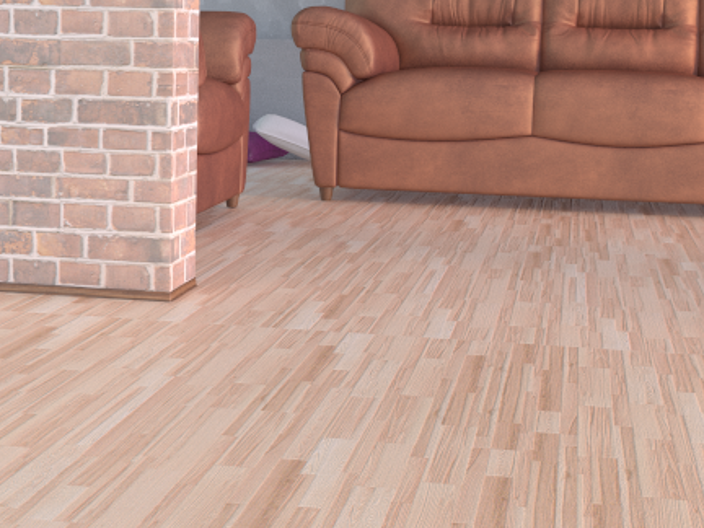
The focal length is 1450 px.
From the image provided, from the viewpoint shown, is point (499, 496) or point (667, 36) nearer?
point (499, 496)

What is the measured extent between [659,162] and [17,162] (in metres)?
2.38

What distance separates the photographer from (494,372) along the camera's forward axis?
246 centimetres

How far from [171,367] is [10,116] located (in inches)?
33.7

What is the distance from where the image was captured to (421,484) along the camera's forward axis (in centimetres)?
183

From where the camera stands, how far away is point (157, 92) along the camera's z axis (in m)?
2.93

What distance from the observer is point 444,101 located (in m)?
4.73

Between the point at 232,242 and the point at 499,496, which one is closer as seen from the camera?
the point at 499,496

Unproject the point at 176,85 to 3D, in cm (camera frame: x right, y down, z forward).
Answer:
(-36, -37, 295)

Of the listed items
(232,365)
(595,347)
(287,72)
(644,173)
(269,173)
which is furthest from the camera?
(287,72)

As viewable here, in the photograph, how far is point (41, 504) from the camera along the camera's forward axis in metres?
1.71

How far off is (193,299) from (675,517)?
1489 mm

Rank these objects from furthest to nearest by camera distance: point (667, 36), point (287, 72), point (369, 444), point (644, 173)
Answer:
point (287, 72)
point (667, 36)
point (644, 173)
point (369, 444)

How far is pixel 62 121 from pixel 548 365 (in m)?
1.14

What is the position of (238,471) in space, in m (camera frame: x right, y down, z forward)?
(-0.15, 0.26, 1.86)

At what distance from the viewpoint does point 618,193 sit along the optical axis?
15.5 feet

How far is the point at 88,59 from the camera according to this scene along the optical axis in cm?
294

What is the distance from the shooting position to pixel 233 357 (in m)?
2.50

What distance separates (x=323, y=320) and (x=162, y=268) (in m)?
0.38

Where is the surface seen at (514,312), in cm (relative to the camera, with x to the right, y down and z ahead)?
(33, 10, 300)

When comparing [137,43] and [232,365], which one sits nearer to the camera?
[232,365]

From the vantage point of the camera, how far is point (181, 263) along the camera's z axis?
3.07 metres

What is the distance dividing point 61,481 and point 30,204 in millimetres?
1319
